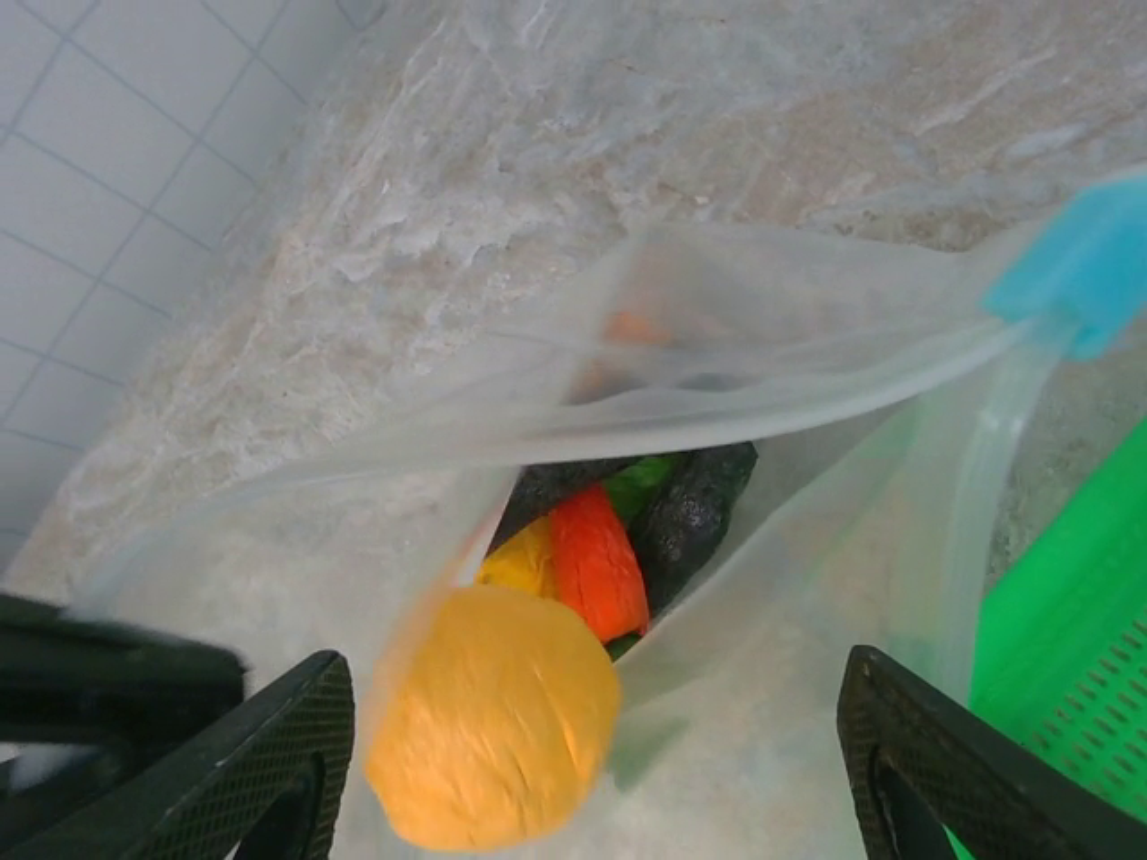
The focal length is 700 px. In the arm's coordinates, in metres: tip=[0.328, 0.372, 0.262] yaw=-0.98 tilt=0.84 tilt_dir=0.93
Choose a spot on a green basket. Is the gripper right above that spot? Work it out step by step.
Green basket: pixel (1081, 577)
Going straight down, the gripper lands at: (787, 674)
Offset right in the image ≈ 0.099 m
Offset up in the image ≈ 0.029 m
Image right, in the arm's axes = (cos(yaw), sin(yaw)) = (cos(-0.98), sin(-0.98)) = (0.557, -0.830)
Image up, in the arm's axes = (-sin(yaw), cos(yaw)) = (0.830, 0.557)
Move = offset right · image right + offset up · image up = 0.099 · (0.557, -0.830) + 0.029 · (0.830, 0.557) = (0.079, -0.066) m
Goal = tip + move = (0.328, 0.372) + (0.079, -0.066) = (0.407, 0.306) m
Distance to move = √(0.079² + (-0.066)²) = 0.103 m
Lined up (within 0.02 m)? 0.103 ≥ 0.02, so no
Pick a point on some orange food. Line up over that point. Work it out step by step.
Orange food: pixel (595, 563)
Going straight down, the gripper lands at: (787, 674)
Offset right in the image ≈ -0.062 m
Offset up in the image ≈ 0.042 m
Image right, in the arm's axes = (cos(yaw), sin(yaw)) = (cos(-0.98), sin(-0.98)) = (0.557, -0.830)
Image up, in the arm's axes = (-sin(yaw), cos(yaw)) = (0.830, 0.557)
Move = offset right · image right + offset up · image up = -0.062 · (0.557, -0.830) + 0.042 · (0.830, 0.557) = (0.000, 0.075) m
Goal = tip + move = (0.328, 0.372) + (0.000, 0.075) = (0.328, 0.447) m
Distance to move = √(0.000² + 0.075²) = 0.075 m
Lined up before the move (within 0.02 m)? 0.075 ≥ 0.02, so no
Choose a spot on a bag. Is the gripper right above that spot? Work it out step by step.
Bag: pixel (810, 344)
Going straight down, the gripper lands at: (787, 674)
Offset right in the image ≈ 0.025 m
Offset up in the image ≈ 0.159 m
Image right, in the arm's axes = (cos(yaw), sin(yaw)) = (cos(-0.98), sin(-0.98)) = (0.557, -0.830)
Image up, in the arm's axes = (-sin(yaw), cos(yaw)) = (0.830, 0.557)
Move = offset right · image right + offset up · image up = 0.025 · (0.557, -0.830) + 0.159 · (0.830, 0.557) = (0.146, 0.068) m
Goal = tip + move = (0.328, 0.372) + (0.146, 0.068) = (0.474, 0.440) m
Distance to move = √(0.146² + 0.068²) = 0.161 m
Lined up (within 0.02 m)? 0.161 ≥ 0.02, so no
